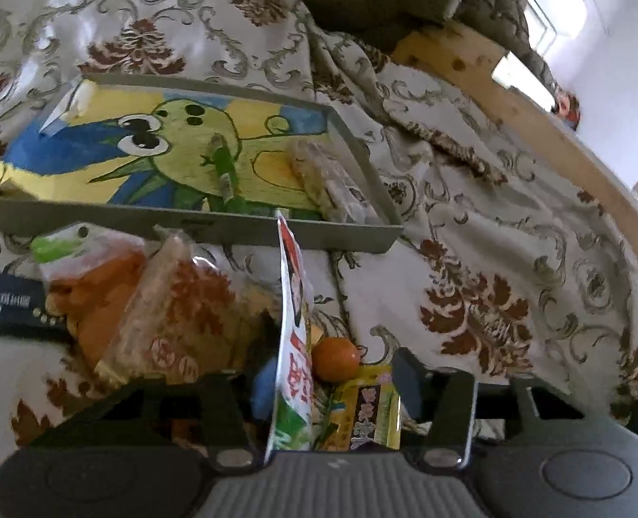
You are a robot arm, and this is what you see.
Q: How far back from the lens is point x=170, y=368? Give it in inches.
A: 6.2 inches
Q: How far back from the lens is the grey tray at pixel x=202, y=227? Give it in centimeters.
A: 24.4 centimeters
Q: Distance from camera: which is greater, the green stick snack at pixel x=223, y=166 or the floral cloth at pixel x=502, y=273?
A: the floral cloth
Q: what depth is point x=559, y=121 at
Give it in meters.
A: 0.472 meters
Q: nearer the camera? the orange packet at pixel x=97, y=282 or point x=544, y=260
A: the orange packet at pixel x=97, y=282
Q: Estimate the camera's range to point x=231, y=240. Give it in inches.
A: 10.5 inches
